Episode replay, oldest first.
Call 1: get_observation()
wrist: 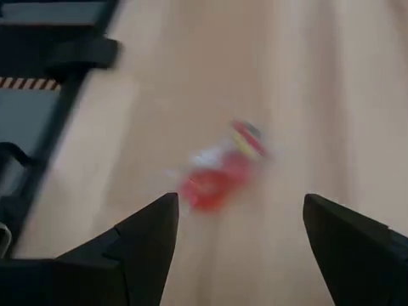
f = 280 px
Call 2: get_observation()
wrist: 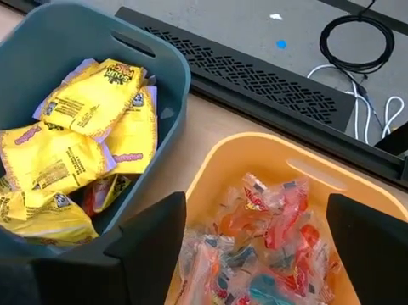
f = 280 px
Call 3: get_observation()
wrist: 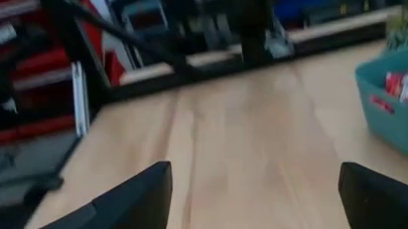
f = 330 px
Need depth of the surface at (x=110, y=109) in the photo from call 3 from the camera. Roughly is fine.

Around 74 centimetres.

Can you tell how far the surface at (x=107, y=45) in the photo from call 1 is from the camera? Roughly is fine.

It's 23 centimetres away.

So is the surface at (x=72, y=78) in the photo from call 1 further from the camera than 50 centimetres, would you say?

No

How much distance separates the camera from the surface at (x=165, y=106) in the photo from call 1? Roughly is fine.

Estimated at 19 centimetres.

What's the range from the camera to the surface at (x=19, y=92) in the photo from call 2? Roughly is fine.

Estimated at 24 centimetres.

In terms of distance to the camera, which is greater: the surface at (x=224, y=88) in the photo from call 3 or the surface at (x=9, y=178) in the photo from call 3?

It's the surface at (x=9, y=178) in the photo from call 3.

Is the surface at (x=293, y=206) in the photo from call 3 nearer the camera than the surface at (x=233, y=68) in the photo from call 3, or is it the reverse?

The surface at (x=293, y=206) in the photo from call 3, it seems.

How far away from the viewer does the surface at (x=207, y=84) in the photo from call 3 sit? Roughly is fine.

It's about 72 centimetres away.

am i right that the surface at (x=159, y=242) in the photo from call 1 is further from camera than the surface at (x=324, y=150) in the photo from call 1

No

